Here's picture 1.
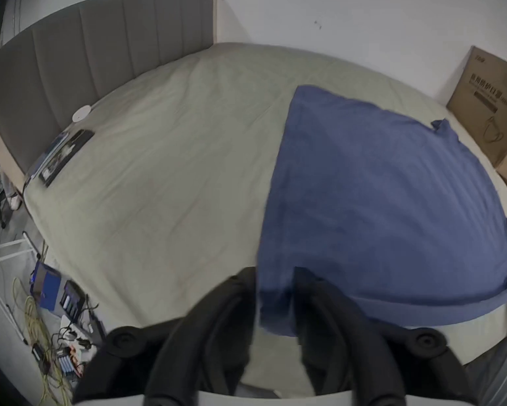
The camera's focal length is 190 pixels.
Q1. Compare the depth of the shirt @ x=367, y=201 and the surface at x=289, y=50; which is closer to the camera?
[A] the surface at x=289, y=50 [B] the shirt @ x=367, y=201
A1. B

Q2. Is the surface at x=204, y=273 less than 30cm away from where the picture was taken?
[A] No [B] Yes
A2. B

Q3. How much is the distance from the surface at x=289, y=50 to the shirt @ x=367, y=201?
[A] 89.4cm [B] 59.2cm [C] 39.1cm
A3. A

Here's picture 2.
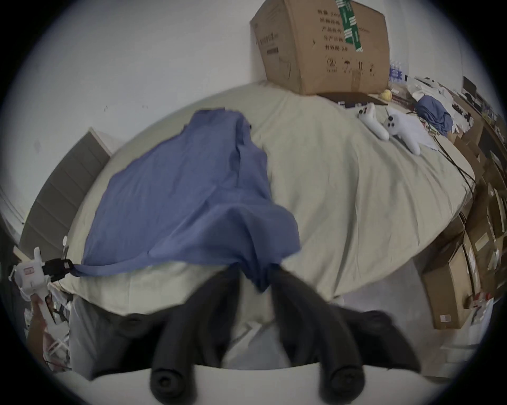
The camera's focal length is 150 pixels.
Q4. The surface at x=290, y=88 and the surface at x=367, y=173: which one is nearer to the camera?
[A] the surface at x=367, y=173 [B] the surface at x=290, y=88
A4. A

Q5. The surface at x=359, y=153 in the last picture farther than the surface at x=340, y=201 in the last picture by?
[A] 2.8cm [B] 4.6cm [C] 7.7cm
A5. B

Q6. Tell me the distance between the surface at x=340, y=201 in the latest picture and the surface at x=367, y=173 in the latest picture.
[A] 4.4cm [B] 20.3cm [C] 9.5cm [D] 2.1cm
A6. C

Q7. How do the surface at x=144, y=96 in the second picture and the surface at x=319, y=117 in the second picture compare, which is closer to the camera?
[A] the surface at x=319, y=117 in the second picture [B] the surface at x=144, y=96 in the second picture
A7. A

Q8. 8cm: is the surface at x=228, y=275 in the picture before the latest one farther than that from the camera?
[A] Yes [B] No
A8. A

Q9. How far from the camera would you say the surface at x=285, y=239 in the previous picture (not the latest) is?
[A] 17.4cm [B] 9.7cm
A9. A

